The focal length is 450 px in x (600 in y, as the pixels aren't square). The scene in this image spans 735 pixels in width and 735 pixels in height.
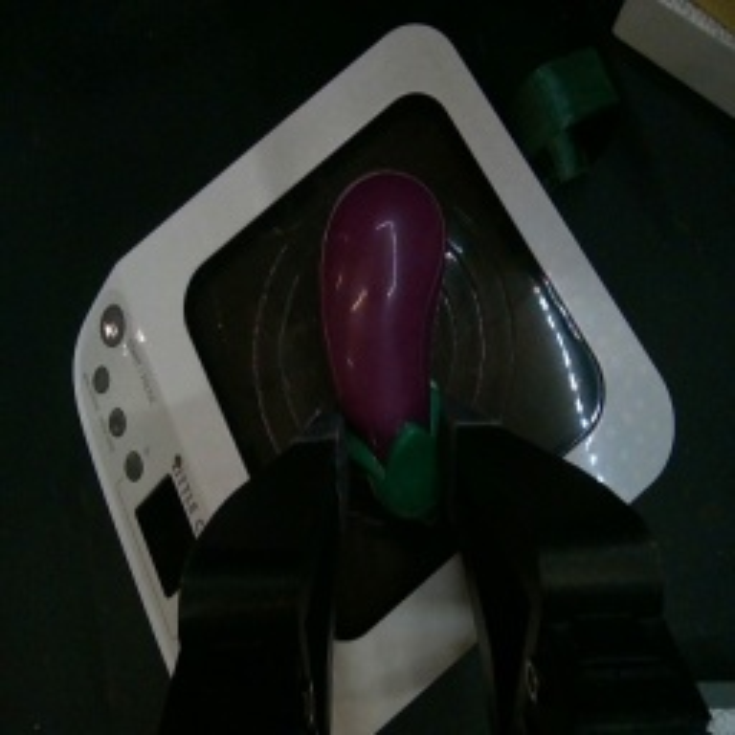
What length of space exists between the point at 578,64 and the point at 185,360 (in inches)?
6.69

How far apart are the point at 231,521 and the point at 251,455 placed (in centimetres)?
8.5

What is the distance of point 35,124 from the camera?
0.769ft

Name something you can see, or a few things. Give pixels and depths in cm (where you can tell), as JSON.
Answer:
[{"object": "eggplant", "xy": [377, 288]}, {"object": "stove", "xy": [248, 202], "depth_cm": 17.6}]

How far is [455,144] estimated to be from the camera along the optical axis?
0.576ft

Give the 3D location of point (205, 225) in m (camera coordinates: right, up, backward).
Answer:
(-0.064, 0.041, -0.176)

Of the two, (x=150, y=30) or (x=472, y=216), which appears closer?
(x=472, y=216)

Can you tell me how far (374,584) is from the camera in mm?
153

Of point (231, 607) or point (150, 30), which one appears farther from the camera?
point (150, 30)

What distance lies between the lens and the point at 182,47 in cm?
23.6

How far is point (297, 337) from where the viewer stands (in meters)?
0.171

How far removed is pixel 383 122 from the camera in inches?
7.05

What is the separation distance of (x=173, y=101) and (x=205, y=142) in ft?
0.088

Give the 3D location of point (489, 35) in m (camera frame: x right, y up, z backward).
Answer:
(0.059, 0.122, -0.221)

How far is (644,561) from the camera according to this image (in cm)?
7.1

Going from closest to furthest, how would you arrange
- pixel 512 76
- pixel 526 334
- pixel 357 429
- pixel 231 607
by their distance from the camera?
pixel 231 607 → pixel 357 429 → pixel 526 334 → pixel 512 76

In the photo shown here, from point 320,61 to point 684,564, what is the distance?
0.232 m

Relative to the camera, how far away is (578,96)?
0.166 meters
